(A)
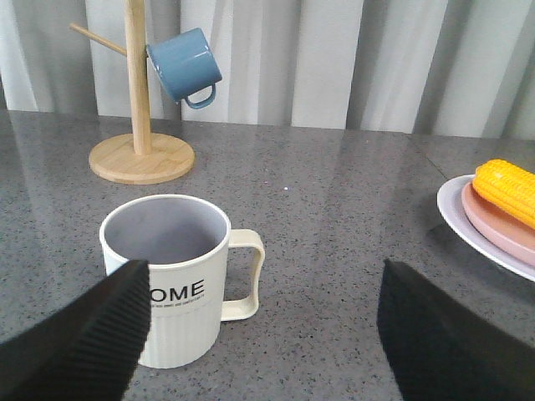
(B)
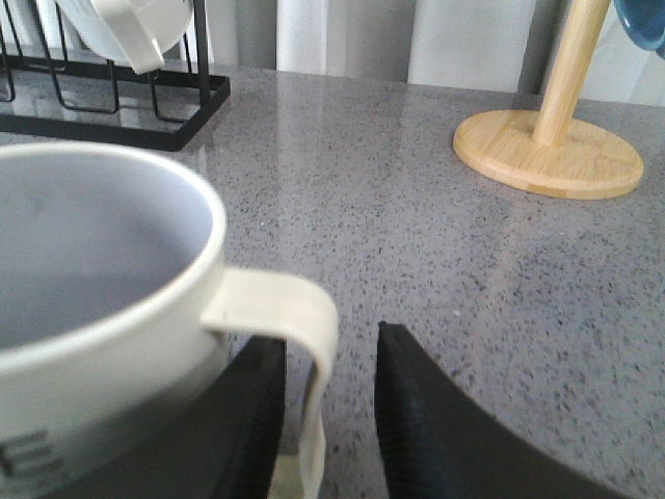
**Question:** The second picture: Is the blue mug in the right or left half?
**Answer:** right

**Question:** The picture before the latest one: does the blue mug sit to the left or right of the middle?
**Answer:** left

